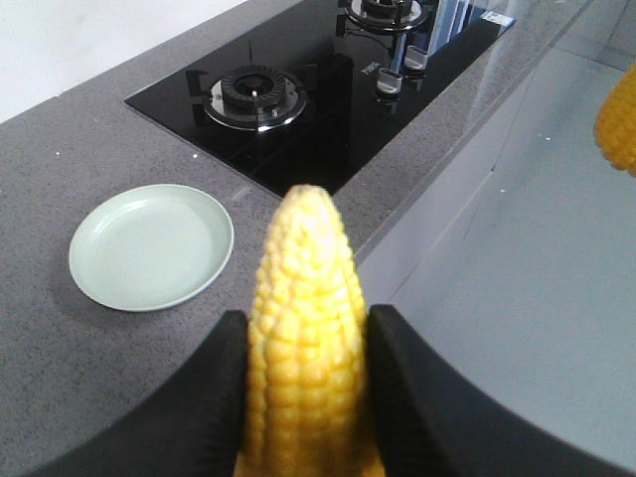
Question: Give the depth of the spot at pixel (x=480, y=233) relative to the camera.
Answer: Estimated at 1586 mm.

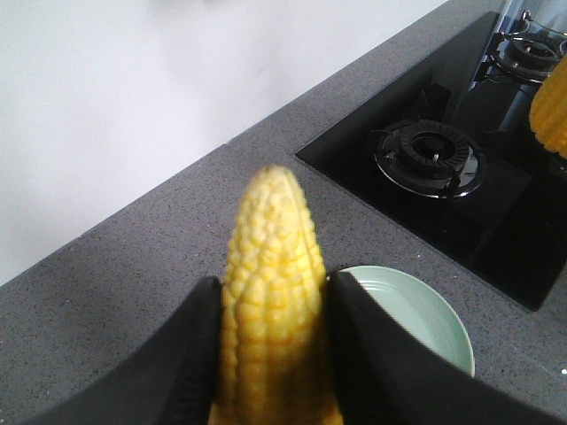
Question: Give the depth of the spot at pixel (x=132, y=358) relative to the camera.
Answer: Estimated at 81 mm.

